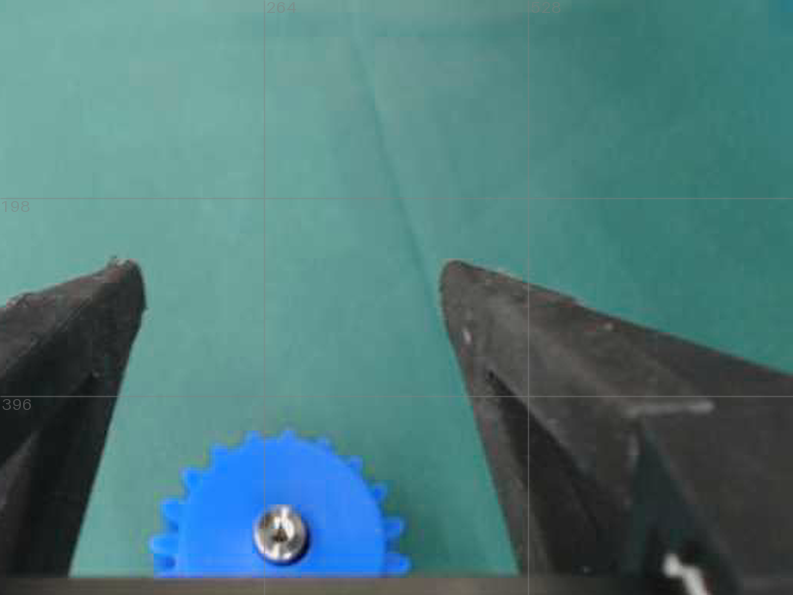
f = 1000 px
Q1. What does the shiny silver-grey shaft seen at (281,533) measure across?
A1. roughly 1.3 centimeters

